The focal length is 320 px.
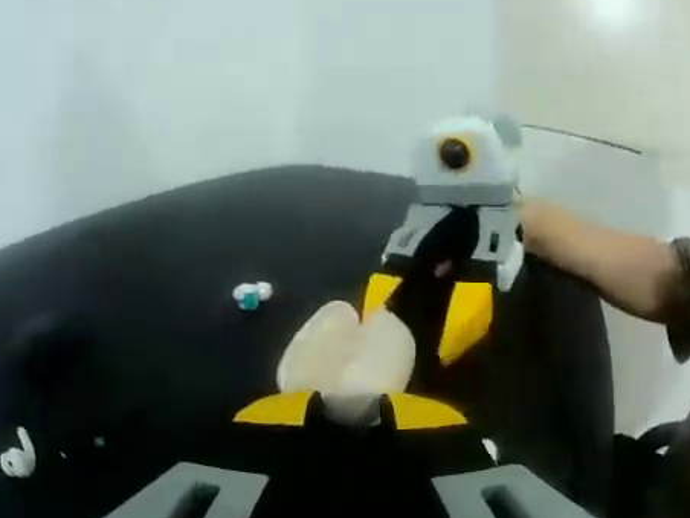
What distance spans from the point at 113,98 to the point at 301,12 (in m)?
0.531

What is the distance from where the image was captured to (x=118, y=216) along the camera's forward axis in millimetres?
420

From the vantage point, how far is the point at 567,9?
0.368m

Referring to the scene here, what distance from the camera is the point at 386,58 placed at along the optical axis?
0.616 m

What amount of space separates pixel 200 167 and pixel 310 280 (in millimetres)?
506

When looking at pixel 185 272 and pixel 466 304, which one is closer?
pixel 466 304

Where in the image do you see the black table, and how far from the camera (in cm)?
(128,326), 18.8 cm

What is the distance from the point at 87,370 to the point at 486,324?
239 millimetres

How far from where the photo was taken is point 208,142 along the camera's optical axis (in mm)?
620

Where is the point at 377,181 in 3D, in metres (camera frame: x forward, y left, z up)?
(0.641, -0.067, 0.158)

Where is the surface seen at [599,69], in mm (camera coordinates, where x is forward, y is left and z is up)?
(390, -488, 355)

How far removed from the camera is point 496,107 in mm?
544

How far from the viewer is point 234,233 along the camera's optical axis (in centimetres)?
35.4

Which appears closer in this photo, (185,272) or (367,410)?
(367,410)

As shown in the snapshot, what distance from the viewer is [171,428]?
12.2cm

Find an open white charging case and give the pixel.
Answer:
[345, 356]

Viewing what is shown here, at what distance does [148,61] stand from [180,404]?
60.1 cm

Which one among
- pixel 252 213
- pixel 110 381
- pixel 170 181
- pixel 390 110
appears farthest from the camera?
pixel 390 110

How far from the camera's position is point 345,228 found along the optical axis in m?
0.375
